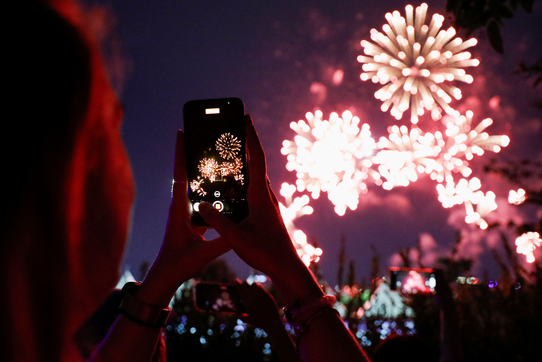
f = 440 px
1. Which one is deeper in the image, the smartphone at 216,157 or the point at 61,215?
the smartphone at 216,157
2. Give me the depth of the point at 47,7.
33.9 cm
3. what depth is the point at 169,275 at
40.9 cm
